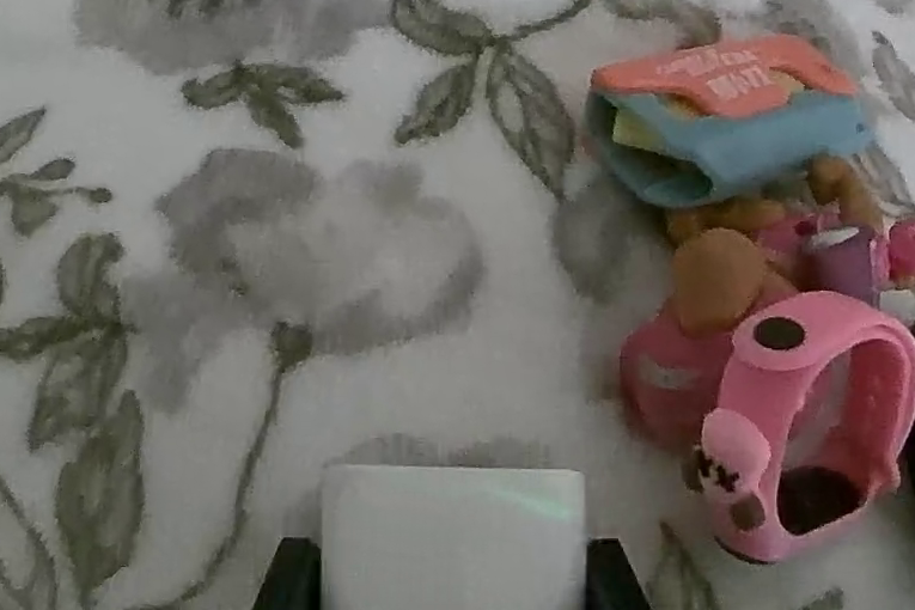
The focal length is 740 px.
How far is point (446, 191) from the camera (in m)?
0.16
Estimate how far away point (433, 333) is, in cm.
14.7
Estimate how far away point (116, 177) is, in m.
0.14
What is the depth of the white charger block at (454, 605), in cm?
11.3
